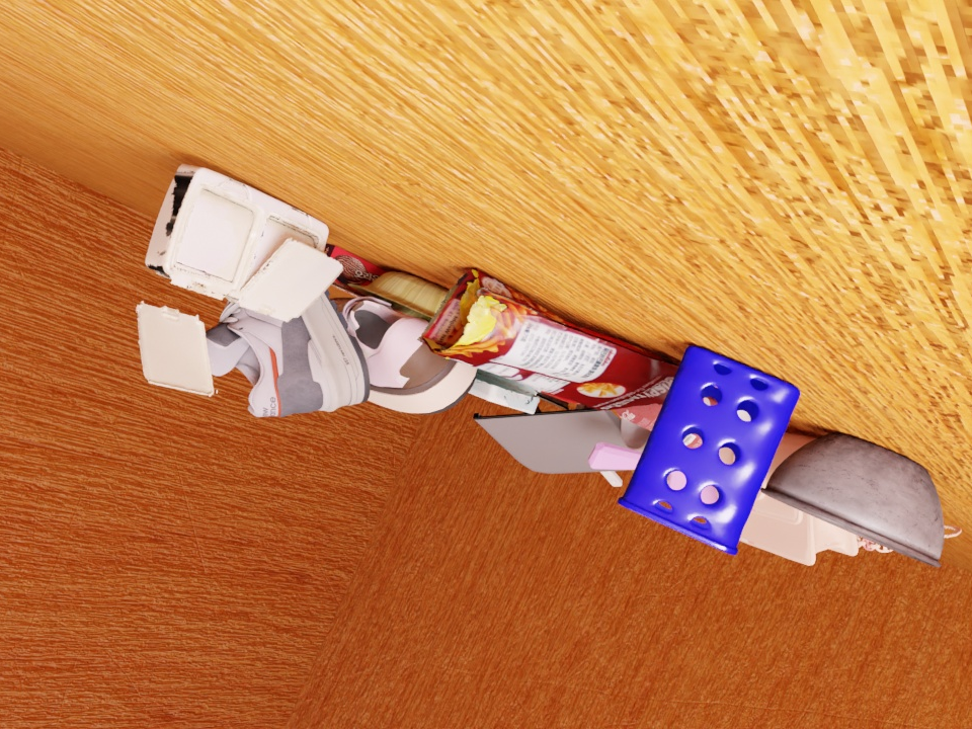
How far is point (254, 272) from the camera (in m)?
0.739
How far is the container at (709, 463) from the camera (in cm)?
62.2
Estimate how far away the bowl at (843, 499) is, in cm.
73.4
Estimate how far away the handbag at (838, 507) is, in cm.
91.5
